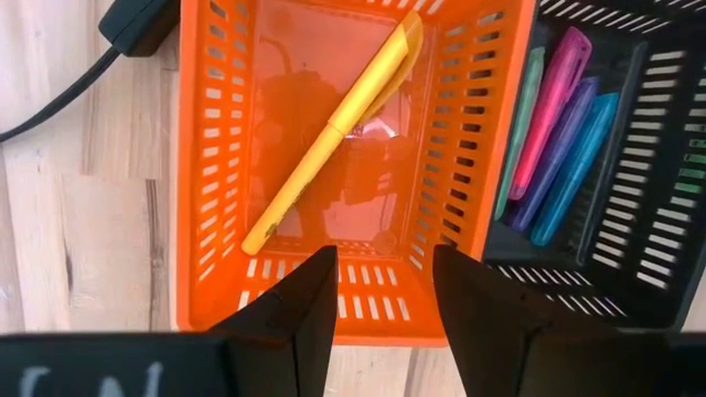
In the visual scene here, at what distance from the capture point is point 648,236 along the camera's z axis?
0.597 ft

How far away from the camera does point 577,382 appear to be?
0.157ft

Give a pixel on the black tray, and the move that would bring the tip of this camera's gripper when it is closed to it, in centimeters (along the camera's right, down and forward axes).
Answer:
(651,165), offset (14.2, -3.7, 7.2)

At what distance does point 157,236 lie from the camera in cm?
17.7

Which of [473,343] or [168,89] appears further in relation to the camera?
[168,89]

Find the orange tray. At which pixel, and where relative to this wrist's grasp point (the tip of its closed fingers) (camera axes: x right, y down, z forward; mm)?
(210, 175), offset (-64, -29, 23)

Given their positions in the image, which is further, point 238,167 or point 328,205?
point 328,205

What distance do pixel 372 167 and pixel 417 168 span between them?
0.024 m

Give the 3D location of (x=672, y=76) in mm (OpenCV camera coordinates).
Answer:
(156, -62, 175)

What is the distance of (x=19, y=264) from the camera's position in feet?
0.562

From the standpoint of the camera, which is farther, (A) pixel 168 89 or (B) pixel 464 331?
(A) pixel 168 89

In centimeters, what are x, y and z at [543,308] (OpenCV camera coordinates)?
(3.5, 2.0, 6.6)

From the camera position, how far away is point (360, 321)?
0.149 metres

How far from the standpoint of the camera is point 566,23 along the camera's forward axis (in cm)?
17.5

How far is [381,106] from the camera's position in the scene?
172 mm

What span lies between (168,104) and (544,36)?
18.5cm

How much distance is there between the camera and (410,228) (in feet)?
0.626

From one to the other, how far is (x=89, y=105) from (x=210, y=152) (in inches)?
3.05

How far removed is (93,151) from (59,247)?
52 millimetres
